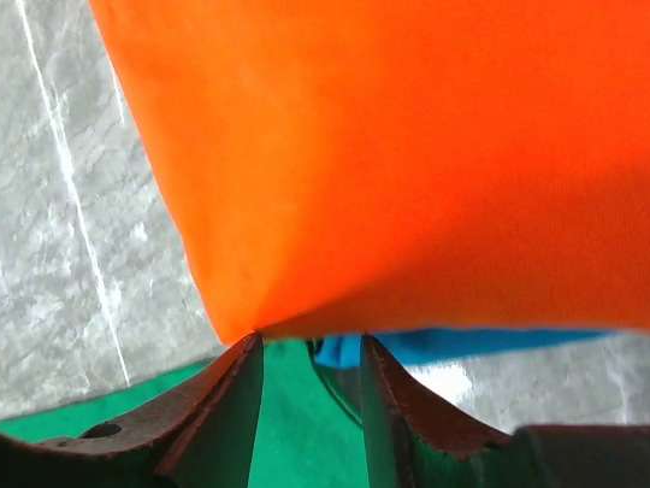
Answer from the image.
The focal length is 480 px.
Operator: gap between jaw tips and the orange t-shirt at <412, 158> in metres? Number only.
Robot: 0.066
Operator: Are my finger tips less than 0.12m off from the blue t-shirt at <460, 346>? True or false?
Robot: true
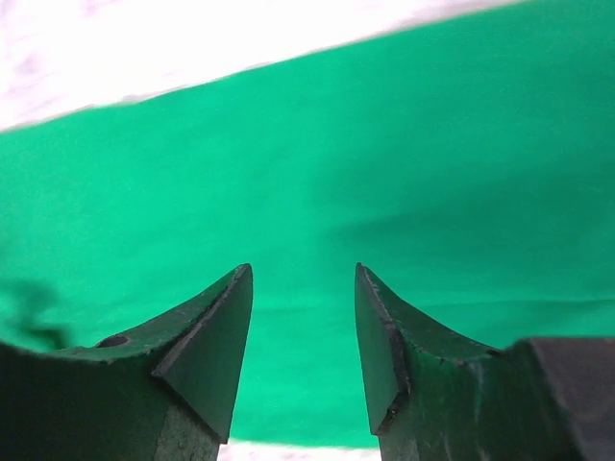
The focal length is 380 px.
Operator: gap between jaw tips and the green cloth at <307, 162> in metres? Number only.
Robot: 0.068
